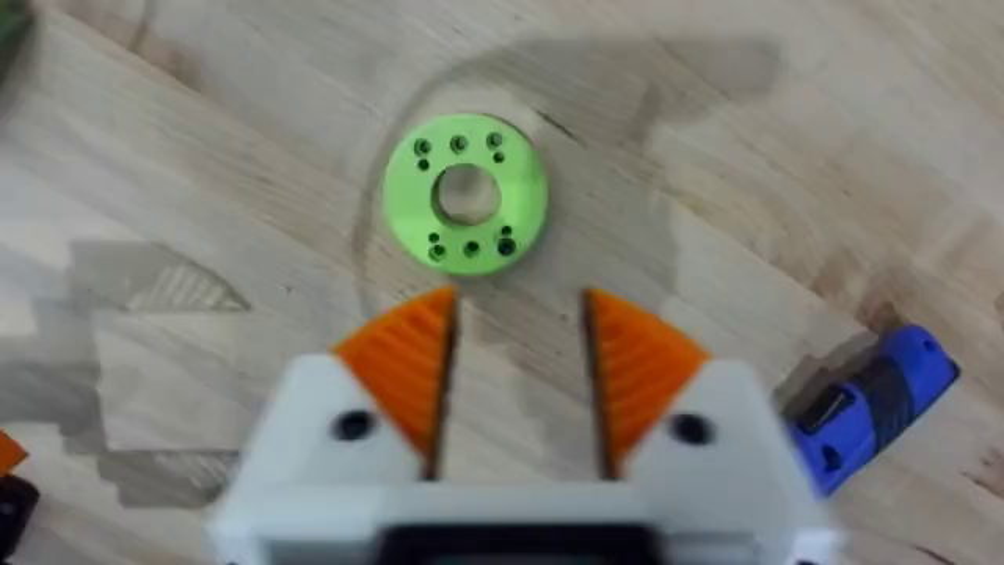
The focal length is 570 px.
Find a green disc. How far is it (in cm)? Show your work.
Location: (461, 138)
Edge pixels: (385, 194), (546, 194)
Span in the image = 546 - 385 = 161 px
True span ≈ 8.6 cm
Depth = focal length · true span / span in the image = 570 · 8.6 / 161 = 30.4 cm
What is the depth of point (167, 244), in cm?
33.3
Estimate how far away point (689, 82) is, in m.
0.311
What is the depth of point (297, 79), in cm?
30.9
